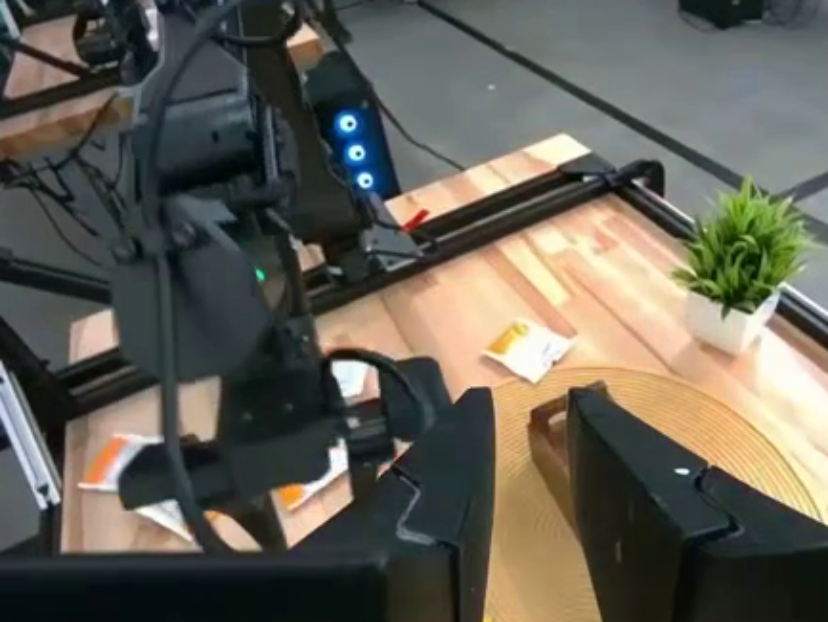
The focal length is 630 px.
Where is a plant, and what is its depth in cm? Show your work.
Location: (746, 249)
Opposite edges: (709, 298), (785, 199)
Apparent span = √((785 − 709)² + (298 − 199)²) = 125 px
Actual span ≈ 11.0 cm
Distance = focal length × actual span / apparent span = 630 × 11.0 / 125 = 55.4 cm
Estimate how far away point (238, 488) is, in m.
0.30
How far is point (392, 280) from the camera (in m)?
0.78
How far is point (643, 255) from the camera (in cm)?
74.7
